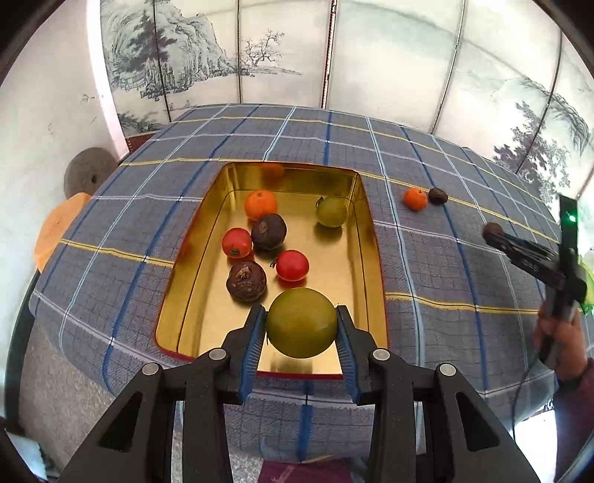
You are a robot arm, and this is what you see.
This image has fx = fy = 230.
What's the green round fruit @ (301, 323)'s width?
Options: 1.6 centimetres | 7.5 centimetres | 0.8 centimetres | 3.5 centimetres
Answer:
3.5 centimetres
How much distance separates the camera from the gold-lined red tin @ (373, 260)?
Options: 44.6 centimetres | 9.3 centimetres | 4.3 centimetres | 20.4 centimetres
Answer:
20.4 centimetres
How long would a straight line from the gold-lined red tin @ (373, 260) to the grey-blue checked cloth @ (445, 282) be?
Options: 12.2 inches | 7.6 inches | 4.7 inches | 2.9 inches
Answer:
4.7 inches
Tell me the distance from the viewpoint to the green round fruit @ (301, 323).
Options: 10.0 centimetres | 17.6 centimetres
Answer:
10.0 centimetres
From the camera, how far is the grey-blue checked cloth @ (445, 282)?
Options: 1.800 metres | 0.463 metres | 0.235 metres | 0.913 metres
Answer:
0.235 metres
